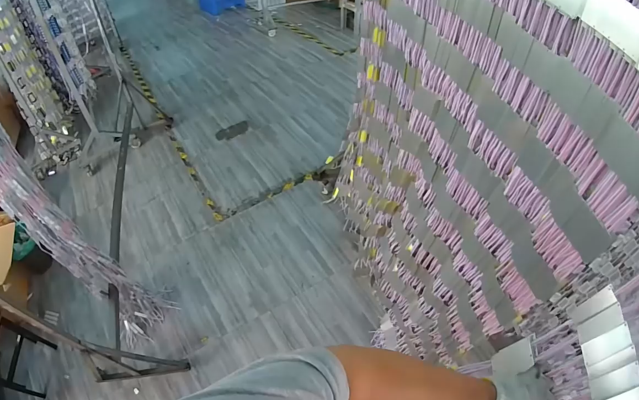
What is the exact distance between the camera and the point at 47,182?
1.836 meters

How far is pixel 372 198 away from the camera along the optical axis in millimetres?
1423

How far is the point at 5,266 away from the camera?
107.7 centimetres

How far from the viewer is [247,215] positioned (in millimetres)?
1878

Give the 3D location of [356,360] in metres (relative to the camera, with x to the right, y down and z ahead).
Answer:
(0.045, 0.178, 0.352)

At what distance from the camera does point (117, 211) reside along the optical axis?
143.0 centimetres

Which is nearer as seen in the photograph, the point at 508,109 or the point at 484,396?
the point at 484,396

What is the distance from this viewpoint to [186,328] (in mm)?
1382

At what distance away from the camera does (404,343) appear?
1305 mm

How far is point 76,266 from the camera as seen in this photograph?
0.990 m

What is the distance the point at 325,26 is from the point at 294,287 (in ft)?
9.256

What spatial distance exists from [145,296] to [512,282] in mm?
1432

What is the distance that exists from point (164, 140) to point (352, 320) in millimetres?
1720

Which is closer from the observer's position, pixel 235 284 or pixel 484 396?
pixel 484 396

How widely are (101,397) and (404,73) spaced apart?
5.842 ft

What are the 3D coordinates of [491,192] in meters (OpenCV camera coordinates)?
(0.405, -0.028, 0.730)

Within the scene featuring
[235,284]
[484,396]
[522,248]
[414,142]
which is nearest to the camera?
[484,396]

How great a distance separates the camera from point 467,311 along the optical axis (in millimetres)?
833

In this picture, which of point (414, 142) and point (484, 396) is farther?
point (414, 142)

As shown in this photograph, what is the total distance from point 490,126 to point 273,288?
1.237 metres

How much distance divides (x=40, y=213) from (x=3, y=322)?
0.685 m

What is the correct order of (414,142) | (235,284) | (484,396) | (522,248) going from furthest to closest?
(235,284) → (414,142) → (522,248) → (484,396)

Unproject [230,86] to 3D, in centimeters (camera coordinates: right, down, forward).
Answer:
(-68.3, -92.4, 254.8)
